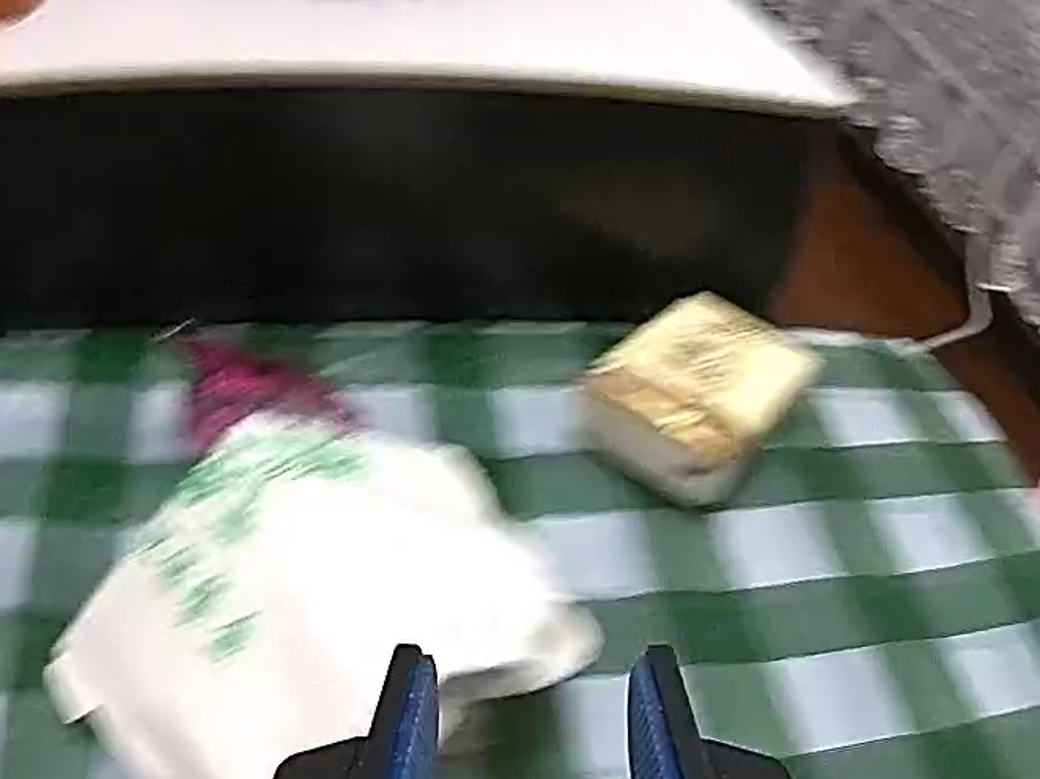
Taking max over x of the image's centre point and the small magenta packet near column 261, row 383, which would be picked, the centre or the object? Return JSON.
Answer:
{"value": "the centre"}
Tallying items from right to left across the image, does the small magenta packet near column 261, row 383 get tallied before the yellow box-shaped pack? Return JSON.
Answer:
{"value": "no"}
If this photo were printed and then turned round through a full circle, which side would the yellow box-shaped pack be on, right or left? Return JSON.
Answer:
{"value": "right"}
